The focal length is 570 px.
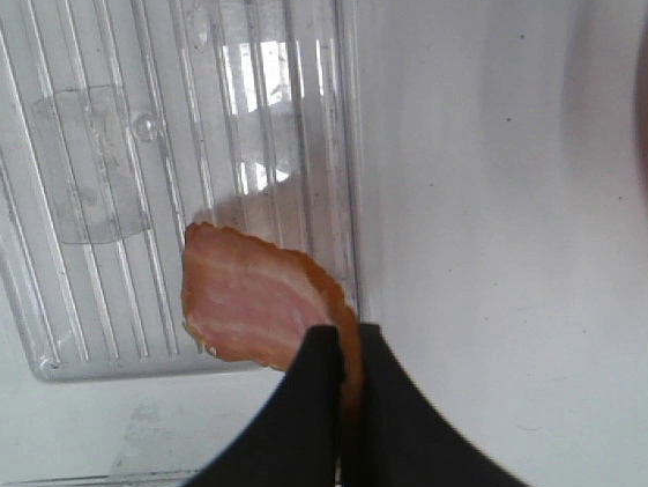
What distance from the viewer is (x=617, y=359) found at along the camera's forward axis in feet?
0.70

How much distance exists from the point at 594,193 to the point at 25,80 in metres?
0.19

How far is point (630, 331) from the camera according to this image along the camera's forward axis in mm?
208

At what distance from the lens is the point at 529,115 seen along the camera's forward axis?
0.589 feet

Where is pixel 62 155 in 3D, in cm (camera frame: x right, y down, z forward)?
(-8.5, -2.9, 18.8)

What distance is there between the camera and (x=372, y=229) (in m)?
0.20

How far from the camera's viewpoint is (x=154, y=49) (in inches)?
6.89

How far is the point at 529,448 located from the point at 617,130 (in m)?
0.13

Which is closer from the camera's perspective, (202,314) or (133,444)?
(202,314)

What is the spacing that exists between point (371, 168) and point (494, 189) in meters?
0.04

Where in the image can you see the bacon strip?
(255, 299)

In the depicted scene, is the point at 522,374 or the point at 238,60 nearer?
the point at 238,60

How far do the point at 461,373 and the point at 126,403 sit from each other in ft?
0.42

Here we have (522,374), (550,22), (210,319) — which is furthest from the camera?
(522,374)

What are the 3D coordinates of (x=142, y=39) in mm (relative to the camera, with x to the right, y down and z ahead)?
(-55, -62, 174)

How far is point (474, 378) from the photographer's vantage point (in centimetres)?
21.7

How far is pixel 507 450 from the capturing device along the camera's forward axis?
22.9 cm

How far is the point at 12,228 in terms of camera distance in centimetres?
19.7
